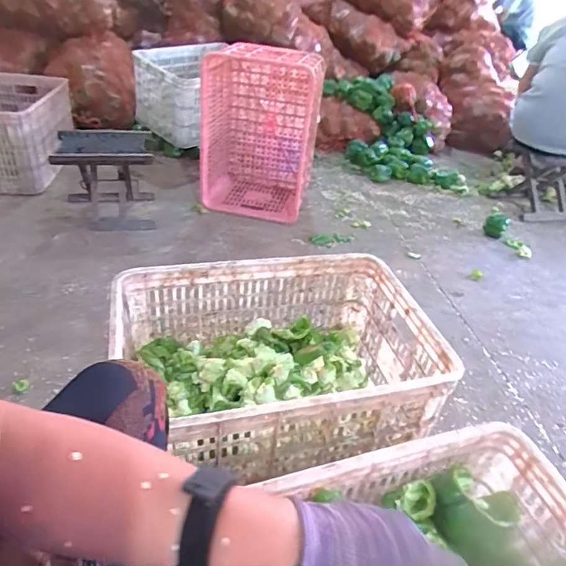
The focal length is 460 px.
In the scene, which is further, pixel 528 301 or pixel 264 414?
pixel 528 301

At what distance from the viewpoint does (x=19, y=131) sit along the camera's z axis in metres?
1.586

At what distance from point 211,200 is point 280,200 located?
265mm

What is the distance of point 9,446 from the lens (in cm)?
26.7

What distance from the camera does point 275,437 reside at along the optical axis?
0.670 m

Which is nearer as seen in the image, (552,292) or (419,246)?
(552,292)

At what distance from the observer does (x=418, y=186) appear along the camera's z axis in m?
2.009

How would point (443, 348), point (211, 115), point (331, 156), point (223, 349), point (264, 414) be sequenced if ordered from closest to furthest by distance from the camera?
point (264, 414) < point (443, 348) < point (223, 349) < point (211, 115) < point (331, 156)

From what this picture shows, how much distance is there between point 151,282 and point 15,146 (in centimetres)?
112.4

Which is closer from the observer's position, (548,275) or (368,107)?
(548,275)

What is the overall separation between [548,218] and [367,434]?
5.105 feet

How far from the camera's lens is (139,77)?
1.966 m

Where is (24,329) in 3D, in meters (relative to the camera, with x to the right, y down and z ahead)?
(-0.619, 0.112, 1.107)

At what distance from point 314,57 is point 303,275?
0.882 meters

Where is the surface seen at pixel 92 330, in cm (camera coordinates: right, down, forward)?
(-44.7, 11.1, 108.6)

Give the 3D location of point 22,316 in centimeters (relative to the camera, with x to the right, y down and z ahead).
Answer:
(-64.8, 8.2, 114.8)

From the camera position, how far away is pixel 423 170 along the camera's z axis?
2.071m

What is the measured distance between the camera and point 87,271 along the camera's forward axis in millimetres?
1325

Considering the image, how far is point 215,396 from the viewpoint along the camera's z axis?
0.824 metres

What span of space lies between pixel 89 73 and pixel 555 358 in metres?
2.329

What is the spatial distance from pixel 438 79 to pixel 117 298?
2.420 metres

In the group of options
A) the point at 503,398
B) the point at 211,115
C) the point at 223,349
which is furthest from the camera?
the point at 211,115

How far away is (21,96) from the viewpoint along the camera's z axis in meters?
1.955
